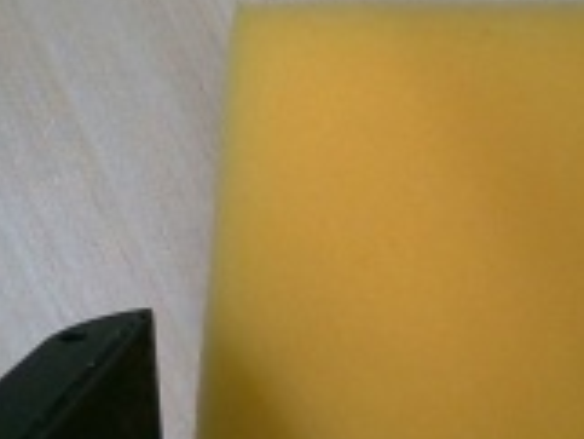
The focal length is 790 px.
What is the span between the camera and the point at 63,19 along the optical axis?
0.527 feet

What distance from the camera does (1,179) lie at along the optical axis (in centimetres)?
15.3

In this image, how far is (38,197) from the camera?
0.495 feet

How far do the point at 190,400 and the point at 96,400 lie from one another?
5.7 cm

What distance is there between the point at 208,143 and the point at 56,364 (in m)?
0.072

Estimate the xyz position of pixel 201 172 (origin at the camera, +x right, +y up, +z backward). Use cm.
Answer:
(-1.6, 0.8, -14.7)

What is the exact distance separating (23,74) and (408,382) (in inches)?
4.21

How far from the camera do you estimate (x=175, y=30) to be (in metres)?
0.156

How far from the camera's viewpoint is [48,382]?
7.8cm

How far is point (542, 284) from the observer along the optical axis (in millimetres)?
99

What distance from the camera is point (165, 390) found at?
13.7 centimetres

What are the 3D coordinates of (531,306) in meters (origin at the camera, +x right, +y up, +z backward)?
(0.031, -0.011, -0.098)

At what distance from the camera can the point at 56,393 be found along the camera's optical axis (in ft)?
0.249

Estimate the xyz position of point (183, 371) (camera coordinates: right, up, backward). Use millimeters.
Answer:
(-18, -26, -137)

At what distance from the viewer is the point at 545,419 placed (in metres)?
0.093
